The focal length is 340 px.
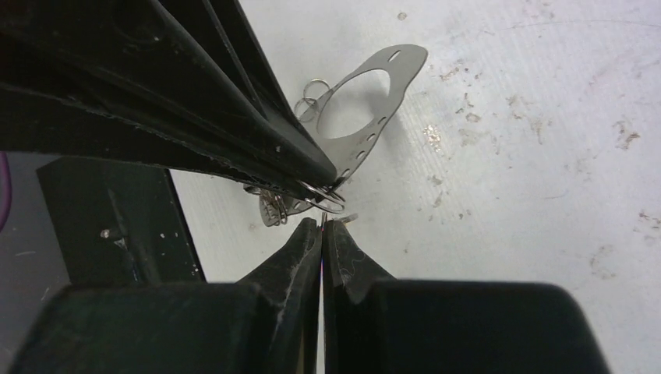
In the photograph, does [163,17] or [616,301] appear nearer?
[163,17]

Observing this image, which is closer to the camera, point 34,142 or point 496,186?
point 34,142

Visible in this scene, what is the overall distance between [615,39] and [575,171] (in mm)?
100

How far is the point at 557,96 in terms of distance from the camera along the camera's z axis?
0.818ft

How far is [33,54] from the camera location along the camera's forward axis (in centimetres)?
6.7

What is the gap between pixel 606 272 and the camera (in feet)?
0.792

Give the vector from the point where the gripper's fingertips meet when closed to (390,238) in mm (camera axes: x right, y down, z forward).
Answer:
(53, 23, 121)

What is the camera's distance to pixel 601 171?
24.3cm

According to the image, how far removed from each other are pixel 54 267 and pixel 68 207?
62 millimetres

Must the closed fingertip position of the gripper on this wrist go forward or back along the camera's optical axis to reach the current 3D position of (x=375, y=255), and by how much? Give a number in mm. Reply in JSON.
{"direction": "forward", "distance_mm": 124}

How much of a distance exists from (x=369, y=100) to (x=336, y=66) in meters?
0.041

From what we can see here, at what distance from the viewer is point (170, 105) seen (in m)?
0.081

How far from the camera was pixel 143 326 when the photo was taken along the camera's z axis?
0.031 meters

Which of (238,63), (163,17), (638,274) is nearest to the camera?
(163,17)

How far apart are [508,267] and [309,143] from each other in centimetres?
20.9

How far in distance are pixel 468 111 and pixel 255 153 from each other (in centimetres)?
21.3

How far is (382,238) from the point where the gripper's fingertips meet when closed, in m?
0.133

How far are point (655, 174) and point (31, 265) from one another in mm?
543

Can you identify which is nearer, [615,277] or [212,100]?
[212,100]

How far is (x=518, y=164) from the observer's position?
254mm

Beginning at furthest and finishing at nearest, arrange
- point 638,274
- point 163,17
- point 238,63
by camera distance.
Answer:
point 638,274, point 238,63, point 163,17

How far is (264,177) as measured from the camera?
0.353 feet

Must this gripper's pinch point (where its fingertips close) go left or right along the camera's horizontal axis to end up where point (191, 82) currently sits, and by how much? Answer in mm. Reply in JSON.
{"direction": "left", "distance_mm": 29}

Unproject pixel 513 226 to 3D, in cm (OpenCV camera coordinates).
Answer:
(14.0, 3.0, 25.4)

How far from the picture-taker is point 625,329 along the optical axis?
239mm

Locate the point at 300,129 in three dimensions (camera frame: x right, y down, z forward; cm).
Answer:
(-1.0, -2.1, 12.5)

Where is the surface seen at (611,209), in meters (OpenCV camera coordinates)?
(0.205, 0.017, 0.241)
